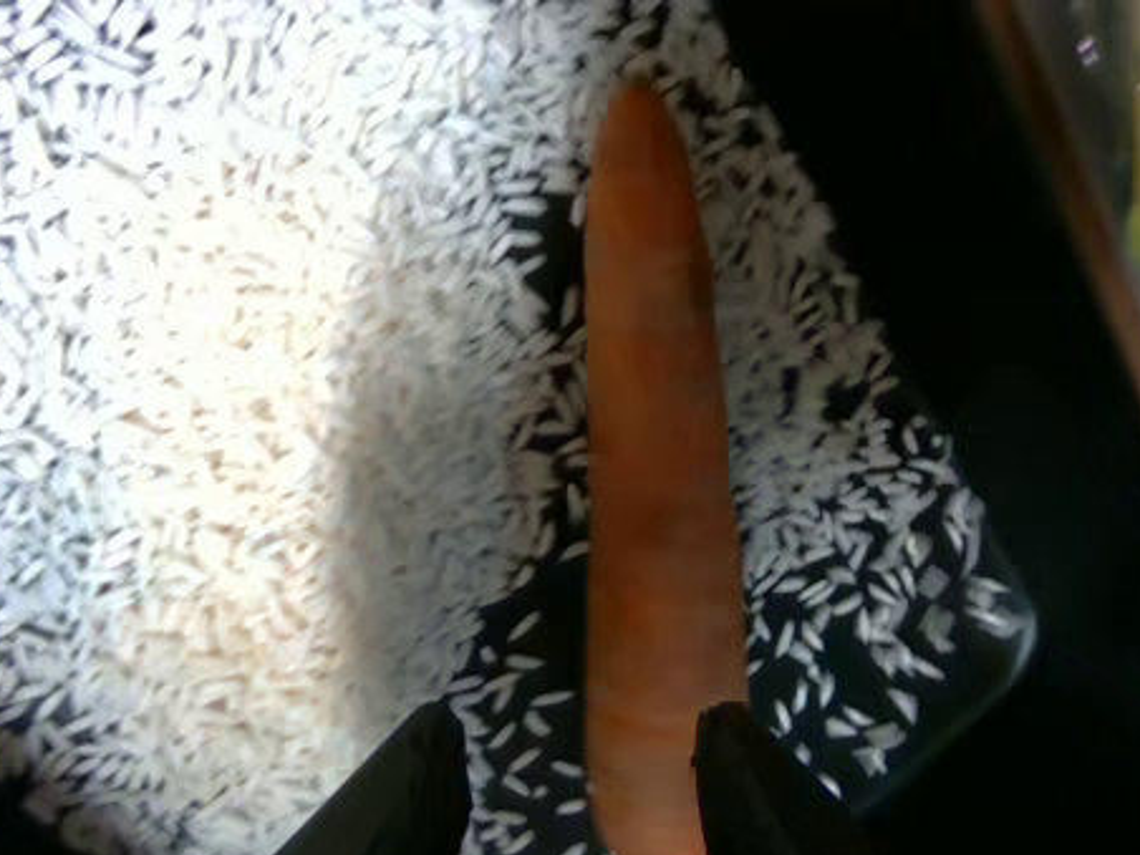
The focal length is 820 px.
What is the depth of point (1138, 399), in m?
0.123
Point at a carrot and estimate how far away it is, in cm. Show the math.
Position in the image: (664, 667)
Edge pixels: (591, 488), (730, 488)
Apparent size = 730 - 591 = 139 px
Real size ~ 2.2 cm
Distance = focal length * real size / apparent size = 820 * 2.2 / 139 = 13.0 cm
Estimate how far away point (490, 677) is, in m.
0.147
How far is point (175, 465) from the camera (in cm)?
12.7
